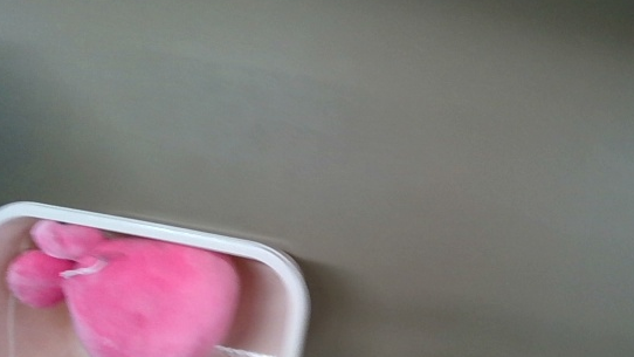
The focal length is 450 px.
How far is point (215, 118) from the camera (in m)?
0.554
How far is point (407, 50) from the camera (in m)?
0.539
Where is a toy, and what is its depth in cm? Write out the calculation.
Location: (151, 303)
Opposite edges: (7, 282), (227, 330)
Size in pixels = sqrt((227 - 7)^2 + (330 - 282)^2) = 225 px
Physical size ≈ 22.7 cm
Distance from the camera = focal length * physical size / size in pixels = 450 * 22.7 / 225 = 45.4 cm
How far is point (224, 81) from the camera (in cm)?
55.1
